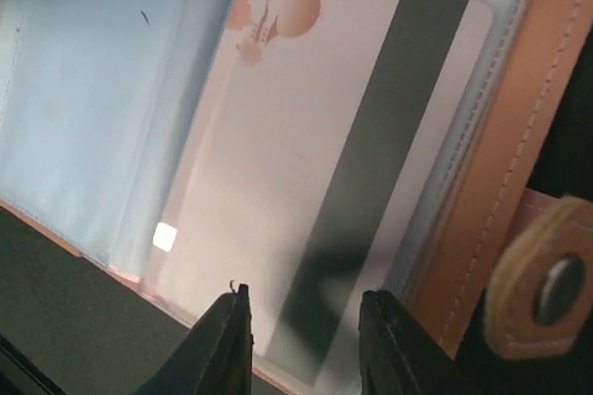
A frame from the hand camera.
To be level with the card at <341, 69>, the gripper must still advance 2.7 centimetres.
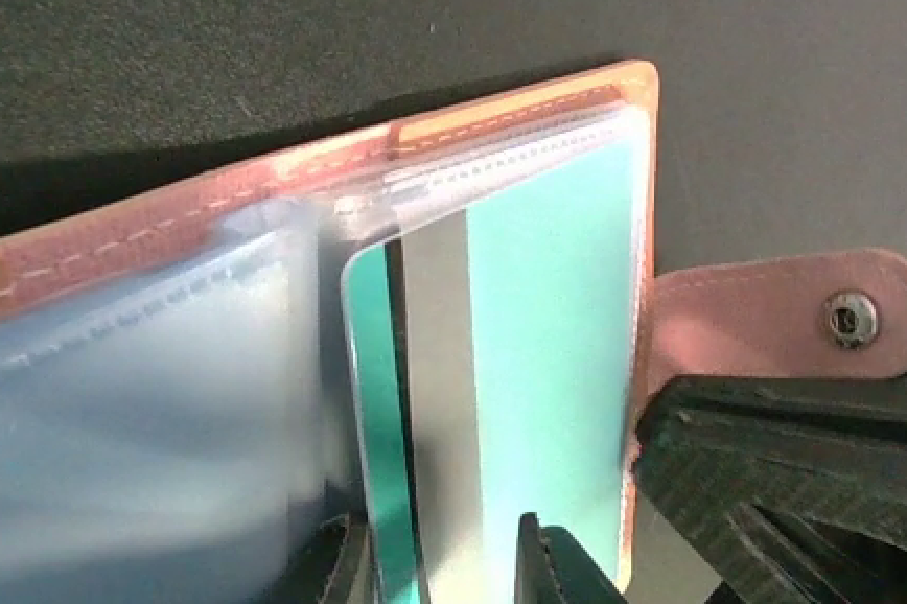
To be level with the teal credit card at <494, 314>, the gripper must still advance 1.4 centimetres.
